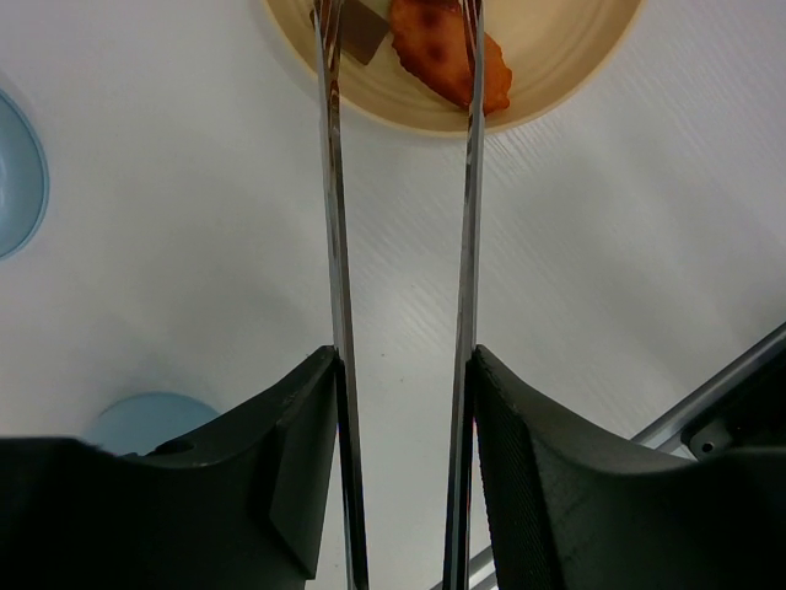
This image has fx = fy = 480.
To be level with the yellow plate at (555, 42), the gripper must still advance 18.5 centimeters.
To center on the yellow plate at (555, 42), the arm must translate right.
